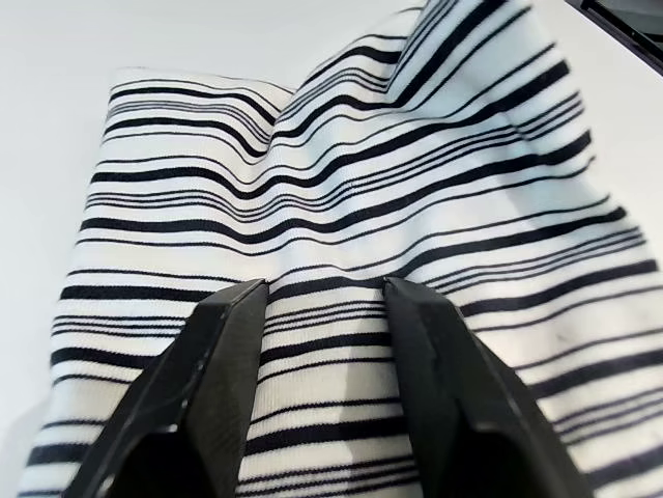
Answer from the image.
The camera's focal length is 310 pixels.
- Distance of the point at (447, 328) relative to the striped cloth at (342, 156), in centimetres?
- Roughly 7.7 cm.
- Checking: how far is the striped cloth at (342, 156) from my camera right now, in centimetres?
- The depth is 11.6 cm.
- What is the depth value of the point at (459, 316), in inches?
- It's 2.7 in away.
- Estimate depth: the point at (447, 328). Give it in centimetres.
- I'd estimate 6.5 cm.
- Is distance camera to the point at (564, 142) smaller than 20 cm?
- yes
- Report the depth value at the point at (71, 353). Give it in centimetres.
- 8.2 cm, roughly.
